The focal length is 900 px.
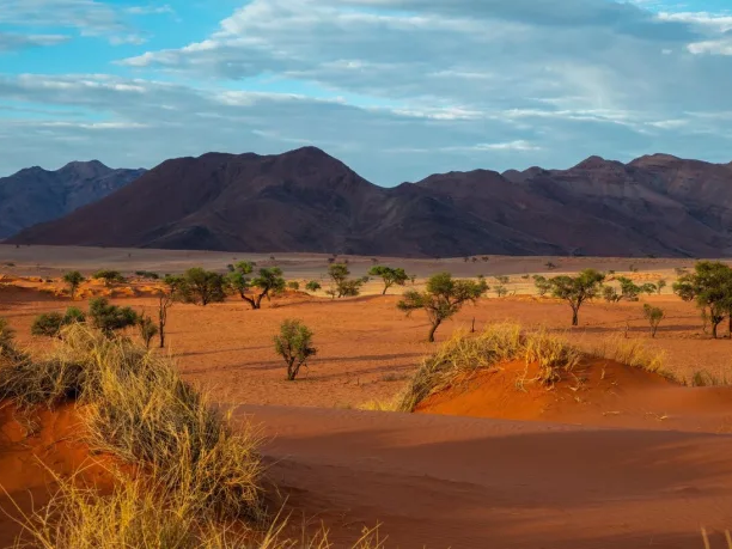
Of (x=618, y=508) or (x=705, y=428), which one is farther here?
(x=705, y=428)

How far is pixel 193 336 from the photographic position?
1442 inches

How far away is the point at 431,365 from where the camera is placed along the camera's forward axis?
61.7ft

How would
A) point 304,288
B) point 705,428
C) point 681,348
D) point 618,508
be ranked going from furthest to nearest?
point 304,288, point 681,348, point 705,428, point 618,508

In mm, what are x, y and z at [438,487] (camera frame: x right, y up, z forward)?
(806, -2373, 10057)

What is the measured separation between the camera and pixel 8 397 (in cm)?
926

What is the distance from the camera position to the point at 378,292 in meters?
63.2

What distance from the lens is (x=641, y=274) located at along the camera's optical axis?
7894 centimetres

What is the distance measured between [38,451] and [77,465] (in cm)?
49

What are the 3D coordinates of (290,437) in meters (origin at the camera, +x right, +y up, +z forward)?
(-1.13, -2.41, 13.37)

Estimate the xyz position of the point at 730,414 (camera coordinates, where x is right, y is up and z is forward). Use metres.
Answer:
(6.61, -2.54, 16.39)

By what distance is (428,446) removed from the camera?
13.0 meters

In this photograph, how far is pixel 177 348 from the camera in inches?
1296

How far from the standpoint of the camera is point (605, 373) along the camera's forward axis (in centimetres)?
1854

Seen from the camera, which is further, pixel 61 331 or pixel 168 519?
pixel 61 331

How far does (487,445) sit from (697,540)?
4884 millimetres

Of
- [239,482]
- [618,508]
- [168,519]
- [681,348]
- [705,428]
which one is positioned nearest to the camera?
[168,519]

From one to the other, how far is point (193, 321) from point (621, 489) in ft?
109

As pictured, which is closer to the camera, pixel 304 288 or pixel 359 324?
pixel 359 324

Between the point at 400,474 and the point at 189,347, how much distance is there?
23686mm

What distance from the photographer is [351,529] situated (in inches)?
325

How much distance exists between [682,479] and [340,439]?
4750 millimetres

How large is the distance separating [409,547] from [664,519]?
3.02 metres
